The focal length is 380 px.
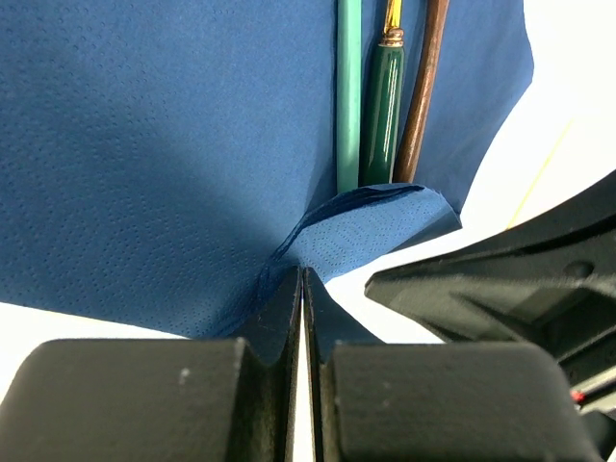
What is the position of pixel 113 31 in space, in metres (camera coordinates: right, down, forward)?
(-0.041, -0.043, 0.079)

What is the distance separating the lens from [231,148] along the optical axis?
11.0cm

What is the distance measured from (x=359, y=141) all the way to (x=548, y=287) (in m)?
0.093

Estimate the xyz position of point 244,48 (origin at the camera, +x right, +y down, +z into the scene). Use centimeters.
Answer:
(-1.7, -4.9, 9.9)

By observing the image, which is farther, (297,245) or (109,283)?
(297,245)

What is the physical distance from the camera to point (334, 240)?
149 millimetres

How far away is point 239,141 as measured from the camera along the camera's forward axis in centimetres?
11.1

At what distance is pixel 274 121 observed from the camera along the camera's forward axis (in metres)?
0.116

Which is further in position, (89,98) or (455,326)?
(455,326)

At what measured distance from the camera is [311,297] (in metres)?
0.115

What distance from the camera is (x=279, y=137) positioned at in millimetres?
119

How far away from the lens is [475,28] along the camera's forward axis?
0.162 metres

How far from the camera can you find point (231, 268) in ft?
0.425

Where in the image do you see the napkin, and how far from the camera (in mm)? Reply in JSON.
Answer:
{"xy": [165, 144], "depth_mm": 96}

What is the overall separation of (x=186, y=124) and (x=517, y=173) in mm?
256

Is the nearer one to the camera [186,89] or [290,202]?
[186,89]

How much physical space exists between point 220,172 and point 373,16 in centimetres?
7.2

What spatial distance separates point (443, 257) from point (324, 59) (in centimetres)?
9.8
